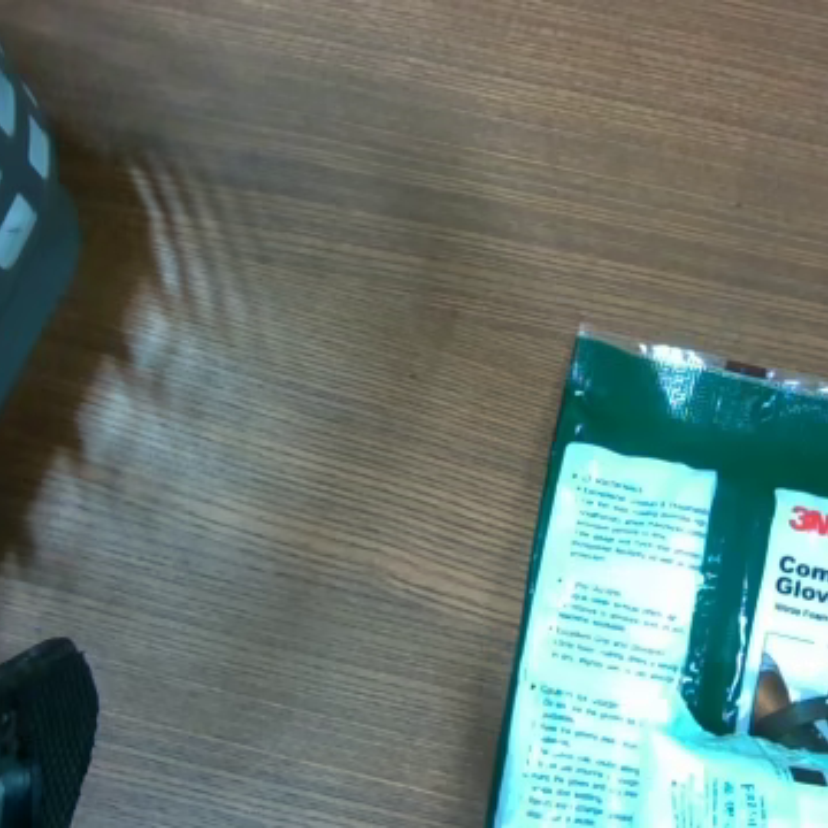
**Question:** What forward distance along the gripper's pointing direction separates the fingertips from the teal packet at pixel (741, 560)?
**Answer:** approximately 5.0 in

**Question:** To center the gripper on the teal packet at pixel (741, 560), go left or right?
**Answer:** right

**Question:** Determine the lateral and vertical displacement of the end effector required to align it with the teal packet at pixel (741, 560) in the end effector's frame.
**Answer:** 3.3 in right and 3.0 in down

